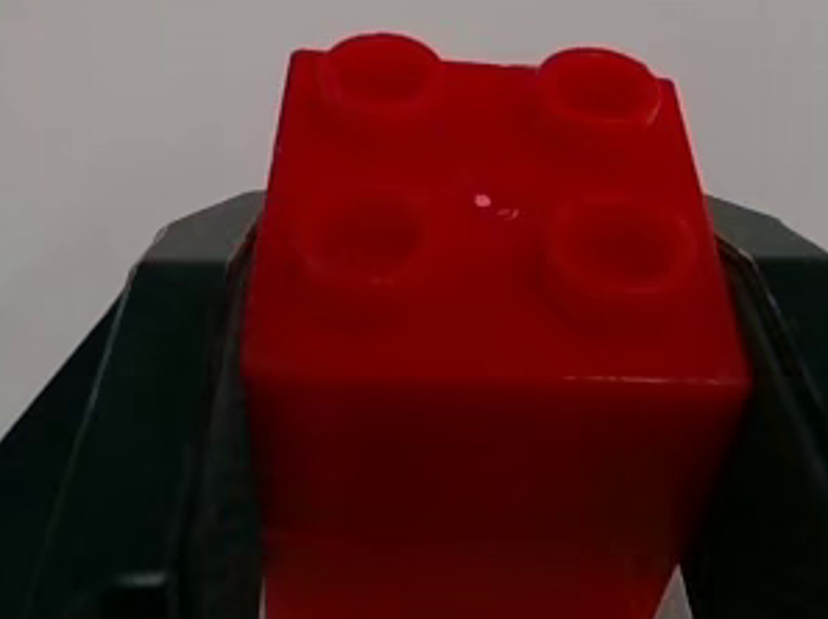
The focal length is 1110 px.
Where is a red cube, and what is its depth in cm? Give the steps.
Pixel: (497, 375)
Endpoints: (243, 344), (737, 344)
Size in the image = 737 - 243 = 494 px
Physical size: about 3.0 cm
Depth = focal length * physical size / size in the image = 1110 * 3.0 / 494 = 6.7 cm
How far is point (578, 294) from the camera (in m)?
0.067
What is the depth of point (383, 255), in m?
0.071
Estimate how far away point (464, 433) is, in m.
0.068
